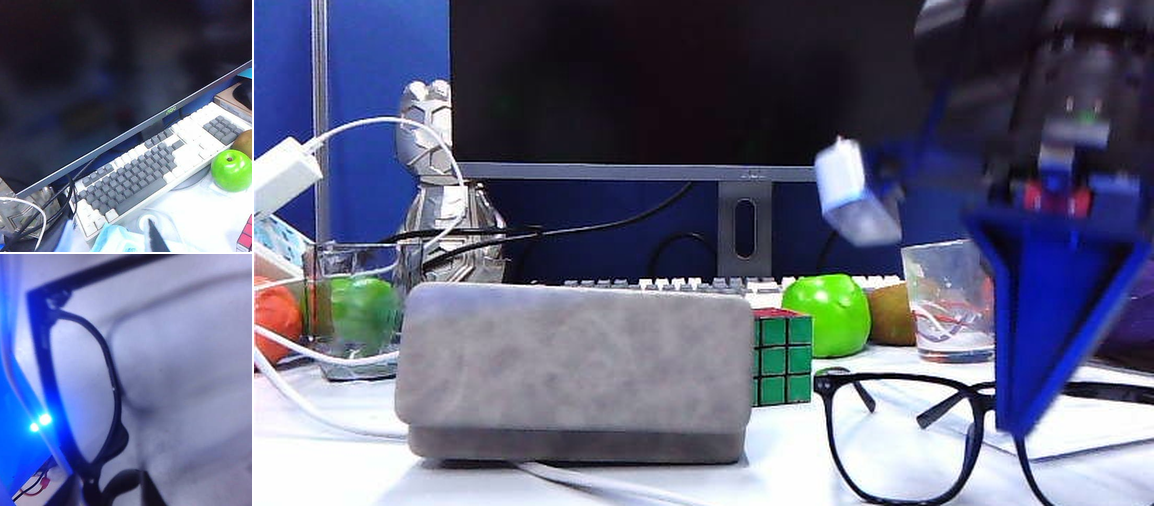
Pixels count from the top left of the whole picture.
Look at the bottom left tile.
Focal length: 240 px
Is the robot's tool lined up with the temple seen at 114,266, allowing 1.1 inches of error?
No
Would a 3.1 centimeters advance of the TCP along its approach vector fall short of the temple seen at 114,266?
Yes
